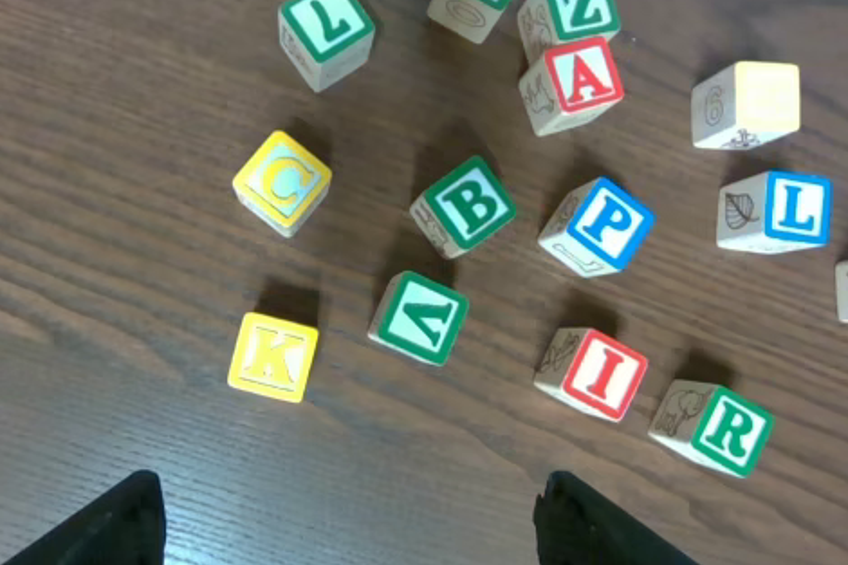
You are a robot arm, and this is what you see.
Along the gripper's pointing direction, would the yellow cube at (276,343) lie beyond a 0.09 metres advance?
yes
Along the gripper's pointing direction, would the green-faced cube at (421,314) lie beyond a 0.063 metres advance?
yes
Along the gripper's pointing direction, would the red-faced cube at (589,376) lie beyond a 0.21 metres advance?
no
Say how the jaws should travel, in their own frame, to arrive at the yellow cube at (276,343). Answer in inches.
You'd move 1.1 inches to the left, 1.8 inches down and 5.0 inches forward.
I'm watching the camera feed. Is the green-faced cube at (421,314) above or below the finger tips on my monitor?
In the photo, the green-faced cube at (421,314) is above the finger tips.
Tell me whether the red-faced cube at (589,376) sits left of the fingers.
no
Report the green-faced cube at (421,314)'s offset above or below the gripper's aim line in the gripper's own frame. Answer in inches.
Move the gripper 1.5 inches down.
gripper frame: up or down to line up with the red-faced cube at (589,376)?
You'd move down.
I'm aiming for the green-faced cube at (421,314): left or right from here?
The answer is right.
